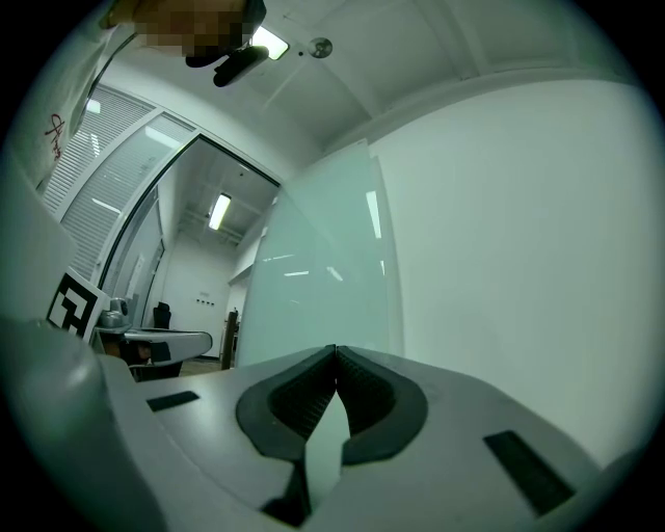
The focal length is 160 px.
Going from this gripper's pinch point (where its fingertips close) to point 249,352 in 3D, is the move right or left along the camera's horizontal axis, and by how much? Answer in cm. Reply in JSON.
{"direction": "left", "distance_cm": 48.2}

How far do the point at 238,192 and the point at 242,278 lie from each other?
2.013m

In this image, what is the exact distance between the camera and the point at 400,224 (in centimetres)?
67.5

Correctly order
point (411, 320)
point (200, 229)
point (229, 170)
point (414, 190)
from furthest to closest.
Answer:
1. point (200, 229)
2. point (229, 170)
3. point (414, 190)
4. point (411, 320)

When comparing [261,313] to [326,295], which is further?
[261,313]

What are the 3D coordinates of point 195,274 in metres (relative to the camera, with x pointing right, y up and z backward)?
(-3.561, -0.249, -3.280)

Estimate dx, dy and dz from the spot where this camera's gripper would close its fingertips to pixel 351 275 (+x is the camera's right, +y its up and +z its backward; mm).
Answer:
(74, 14, -467)

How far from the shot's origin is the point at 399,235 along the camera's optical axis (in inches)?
25.99

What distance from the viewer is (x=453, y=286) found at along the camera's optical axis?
0.444 m

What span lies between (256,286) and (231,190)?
10.173 feet

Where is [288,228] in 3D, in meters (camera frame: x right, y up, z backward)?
(-0.292, 0.240, -0.975)

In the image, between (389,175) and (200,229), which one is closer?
(389,175)

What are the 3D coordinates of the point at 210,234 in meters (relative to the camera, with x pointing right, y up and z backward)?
(-3.510, 0.882, -3.751)

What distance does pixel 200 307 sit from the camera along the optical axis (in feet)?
10.501

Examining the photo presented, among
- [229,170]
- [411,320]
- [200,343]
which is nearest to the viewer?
[200,343]

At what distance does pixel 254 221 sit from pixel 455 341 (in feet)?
14.159

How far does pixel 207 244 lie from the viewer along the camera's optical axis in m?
3.638

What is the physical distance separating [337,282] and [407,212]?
459 mm

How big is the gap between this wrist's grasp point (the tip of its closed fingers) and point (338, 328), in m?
0.453

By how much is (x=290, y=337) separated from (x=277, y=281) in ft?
1.065

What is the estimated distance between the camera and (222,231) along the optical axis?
3.713m

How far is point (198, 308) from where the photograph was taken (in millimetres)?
3176

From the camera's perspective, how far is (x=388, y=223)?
718 mm

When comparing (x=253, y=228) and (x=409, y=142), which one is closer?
(x=409, y=142)

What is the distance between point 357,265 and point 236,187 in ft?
11.623

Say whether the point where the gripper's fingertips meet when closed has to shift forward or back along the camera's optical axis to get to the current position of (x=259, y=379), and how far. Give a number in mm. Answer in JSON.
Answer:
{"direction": "back", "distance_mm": 47}

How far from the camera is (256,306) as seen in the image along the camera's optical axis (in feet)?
2.920
